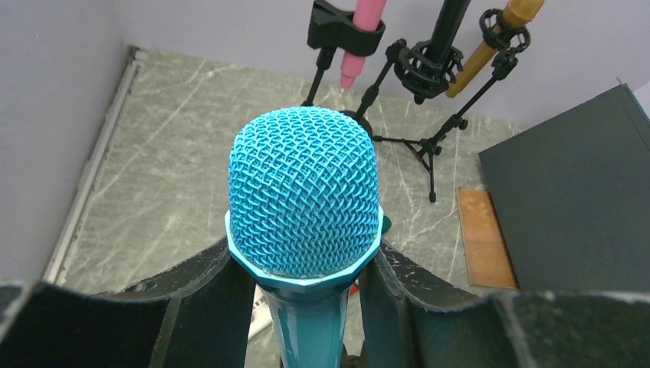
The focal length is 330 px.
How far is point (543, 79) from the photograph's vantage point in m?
0.792

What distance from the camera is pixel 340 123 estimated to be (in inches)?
3.52

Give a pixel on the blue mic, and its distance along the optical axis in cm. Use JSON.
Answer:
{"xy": [303, 203], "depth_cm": 8.1}

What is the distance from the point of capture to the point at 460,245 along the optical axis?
701mm

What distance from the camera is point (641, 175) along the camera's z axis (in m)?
0.552

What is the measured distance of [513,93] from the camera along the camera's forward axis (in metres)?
0.836

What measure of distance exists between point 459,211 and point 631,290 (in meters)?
0.304

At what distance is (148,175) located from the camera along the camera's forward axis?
593 mm

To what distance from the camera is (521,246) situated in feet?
2.203

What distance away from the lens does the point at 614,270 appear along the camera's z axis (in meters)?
0.551

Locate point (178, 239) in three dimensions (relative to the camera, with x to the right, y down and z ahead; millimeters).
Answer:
(-247, 90, 558)

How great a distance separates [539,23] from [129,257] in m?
0.880

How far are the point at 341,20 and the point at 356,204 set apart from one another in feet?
1.271

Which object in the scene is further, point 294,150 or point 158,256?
point 158,256

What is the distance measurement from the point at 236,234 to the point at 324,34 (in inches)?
15.22

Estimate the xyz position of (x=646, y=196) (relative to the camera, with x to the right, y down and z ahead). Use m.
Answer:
(0.533, 0.017, 0.541)

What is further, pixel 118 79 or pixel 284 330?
pixel 118 79

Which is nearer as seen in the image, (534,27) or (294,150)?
(294,150)
